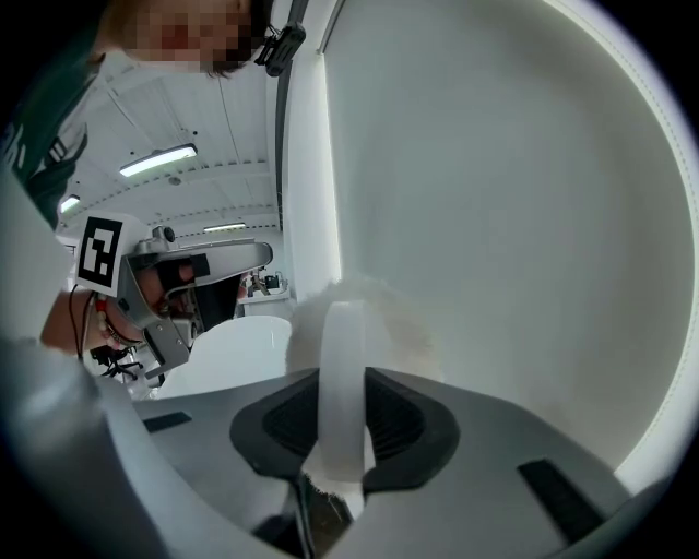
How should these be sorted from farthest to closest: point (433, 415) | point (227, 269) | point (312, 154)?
point (312, 154), point (227, 269), point (433, 415)

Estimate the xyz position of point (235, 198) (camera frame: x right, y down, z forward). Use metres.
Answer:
(-2.422, -1.819, 2.857)

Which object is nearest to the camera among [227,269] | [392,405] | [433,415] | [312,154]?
[433,415]

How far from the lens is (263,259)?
15.5cm

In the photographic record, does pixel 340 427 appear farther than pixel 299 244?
No

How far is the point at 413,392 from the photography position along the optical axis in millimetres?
68

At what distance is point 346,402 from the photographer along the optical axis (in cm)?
8.9

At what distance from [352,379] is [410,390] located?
1.49 inches

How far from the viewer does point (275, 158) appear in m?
1.897

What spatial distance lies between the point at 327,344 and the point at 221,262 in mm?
115

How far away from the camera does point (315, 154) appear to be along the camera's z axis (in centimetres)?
62.1

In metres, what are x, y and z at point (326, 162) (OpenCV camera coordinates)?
(-0.106, -0.539, 0.630)

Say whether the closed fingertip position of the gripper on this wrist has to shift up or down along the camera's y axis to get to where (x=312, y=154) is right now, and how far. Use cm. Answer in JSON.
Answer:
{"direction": "up", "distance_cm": 63.4}

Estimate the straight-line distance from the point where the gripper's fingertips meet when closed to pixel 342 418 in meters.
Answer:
0.036

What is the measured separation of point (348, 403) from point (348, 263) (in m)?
0.540

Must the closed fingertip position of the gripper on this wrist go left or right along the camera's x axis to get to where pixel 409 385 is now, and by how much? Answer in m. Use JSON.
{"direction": "right", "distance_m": 0.037}

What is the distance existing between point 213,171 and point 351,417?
339.2 centimetres

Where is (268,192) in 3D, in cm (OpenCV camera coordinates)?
(-169.6, -189.5, 297.0)

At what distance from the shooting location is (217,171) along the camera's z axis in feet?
6.280

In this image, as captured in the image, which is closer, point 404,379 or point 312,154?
point 404,379

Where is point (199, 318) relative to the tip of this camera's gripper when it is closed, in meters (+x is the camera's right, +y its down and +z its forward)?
(-0.158, -0.016, 0.036)

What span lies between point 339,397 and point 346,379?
0.013 meters

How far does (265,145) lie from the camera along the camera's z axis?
1749 millimetres

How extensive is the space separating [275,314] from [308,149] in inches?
55.20

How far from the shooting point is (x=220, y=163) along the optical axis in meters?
1.800

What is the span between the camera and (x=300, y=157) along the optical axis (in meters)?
0.633
